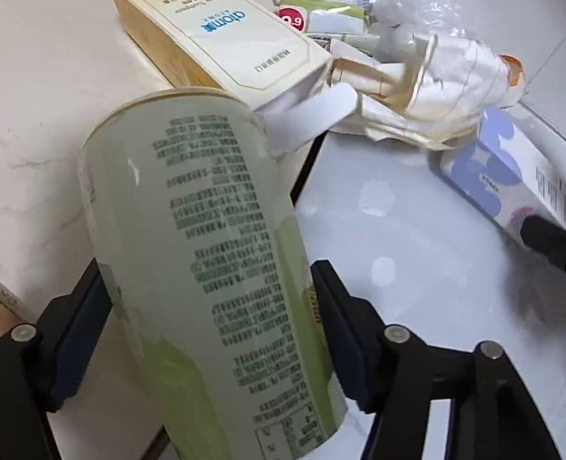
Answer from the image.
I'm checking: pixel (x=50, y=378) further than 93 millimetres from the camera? No.
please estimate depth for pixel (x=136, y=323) About 86 millimetres.
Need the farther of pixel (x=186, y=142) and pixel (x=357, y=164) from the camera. Pixel (x=357, y=164).
